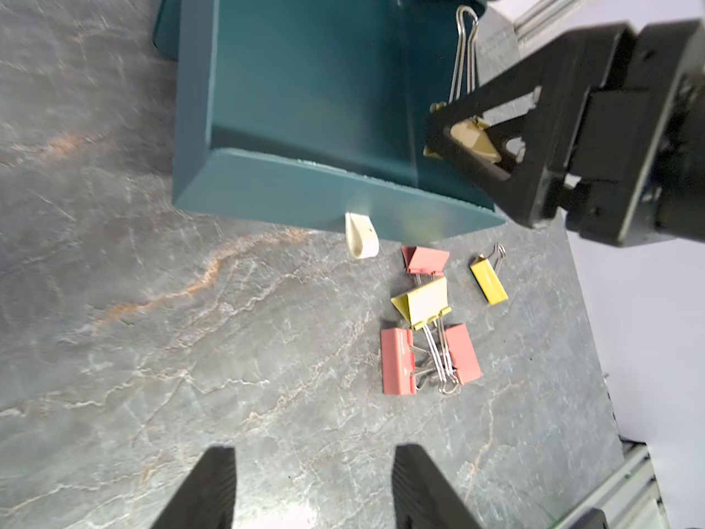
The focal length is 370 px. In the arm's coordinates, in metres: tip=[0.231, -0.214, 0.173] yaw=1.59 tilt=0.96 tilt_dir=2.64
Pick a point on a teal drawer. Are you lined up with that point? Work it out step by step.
Teal drawer: at (316, 25)
Spot straight below the gripper: (151, 421)
Gap right in the picture ~ 0.058 m
Gap up in the picture ~ 0.239 m
Picture right, in the arm's axes = (cos(yaw), sin(yaw)) = (cos(1.59), sin(1.59)) = (-0.019, 1.000)
Picture up, in the arm's axes = (-sin(yaw), cos(yaw)) = (-1.000, -0.019)
Move = gap right * picture right + gap up * picture up = 0.058 * (-0.019, 1.000) + 0.239 * (-1.000, -0.019) = (-0.240, 0.053) m
Goal = tip + move = (0.231, -0.214) + (-0.240, 0.053) = (-0.009, -0.161) m
Distance to move = sqrt((-0.240)**2 + 0.053**2) = 0.246 m
Lined up (within 0.02 m)? 0.246 >= 0.02, so no
